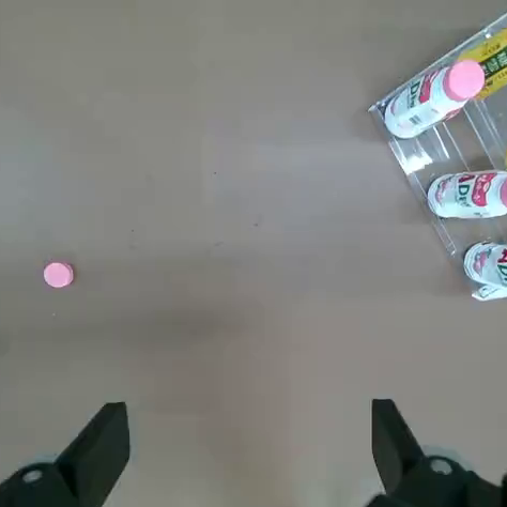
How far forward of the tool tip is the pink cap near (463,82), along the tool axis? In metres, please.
0.310 metres or so.
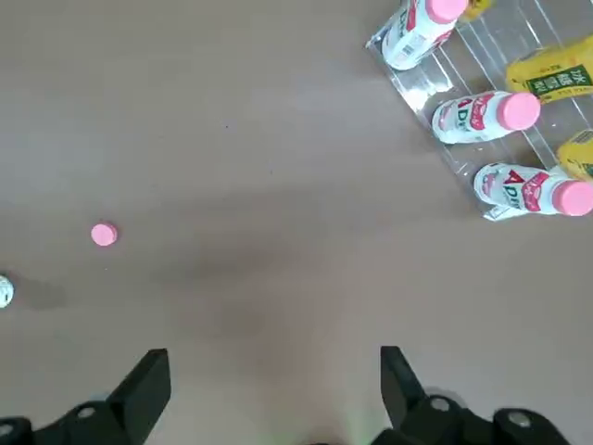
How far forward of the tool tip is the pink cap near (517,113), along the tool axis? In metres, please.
0.244 metres or so.
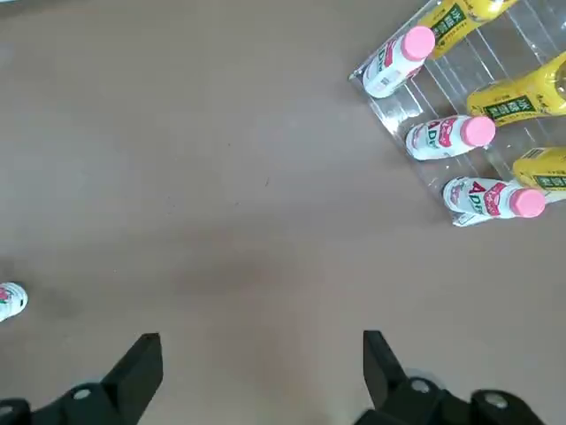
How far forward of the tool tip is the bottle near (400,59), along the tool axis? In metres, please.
0.328 metres or so.
